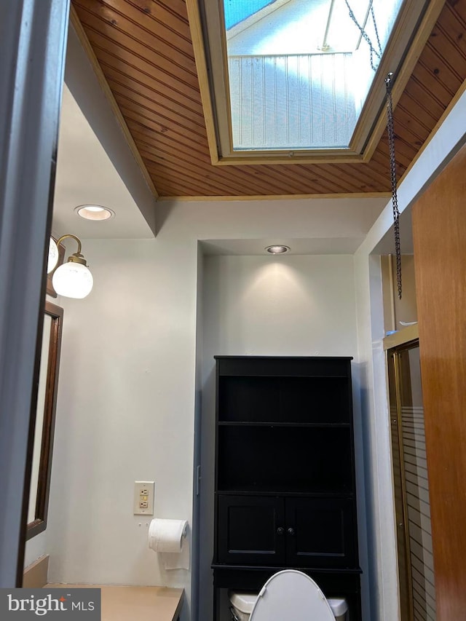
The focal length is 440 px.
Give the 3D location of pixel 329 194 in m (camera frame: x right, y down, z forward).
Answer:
(0.50, -0.60, 2.29)

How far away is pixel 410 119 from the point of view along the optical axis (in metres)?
1.64

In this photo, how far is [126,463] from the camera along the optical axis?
2127mm

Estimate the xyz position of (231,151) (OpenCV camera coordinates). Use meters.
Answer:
(0.00, -0.67, 1.86)

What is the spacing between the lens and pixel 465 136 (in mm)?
1137

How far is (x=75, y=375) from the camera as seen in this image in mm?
2217

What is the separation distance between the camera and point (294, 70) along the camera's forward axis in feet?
5.20

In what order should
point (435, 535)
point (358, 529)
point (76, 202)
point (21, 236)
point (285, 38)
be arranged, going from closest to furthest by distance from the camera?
point (21, 236) → point (435, 535) → point (285, 38) → point (76, 202) → point (358, 529)

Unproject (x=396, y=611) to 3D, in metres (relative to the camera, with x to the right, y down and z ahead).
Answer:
(0.67, 1.23, 1.82)

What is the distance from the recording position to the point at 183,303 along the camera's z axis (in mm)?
2252

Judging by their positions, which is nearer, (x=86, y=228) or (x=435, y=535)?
(x=435, y=535)

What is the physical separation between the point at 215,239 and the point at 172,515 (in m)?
1.36

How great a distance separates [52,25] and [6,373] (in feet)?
0.77

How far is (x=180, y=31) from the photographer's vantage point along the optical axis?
1.26m

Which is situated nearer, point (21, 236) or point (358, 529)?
point (21, 236)

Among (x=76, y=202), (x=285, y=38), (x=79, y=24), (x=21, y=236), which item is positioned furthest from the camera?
(x=76, y=202)

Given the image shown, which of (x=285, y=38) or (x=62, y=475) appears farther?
(x=62, y=475)

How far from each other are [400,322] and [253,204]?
0.94 meters

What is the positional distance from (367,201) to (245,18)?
119 centimetres

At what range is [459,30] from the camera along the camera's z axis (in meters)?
1.24

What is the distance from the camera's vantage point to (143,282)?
2.29 meters

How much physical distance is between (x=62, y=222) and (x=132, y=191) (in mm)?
452

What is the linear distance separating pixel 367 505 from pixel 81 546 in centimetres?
141
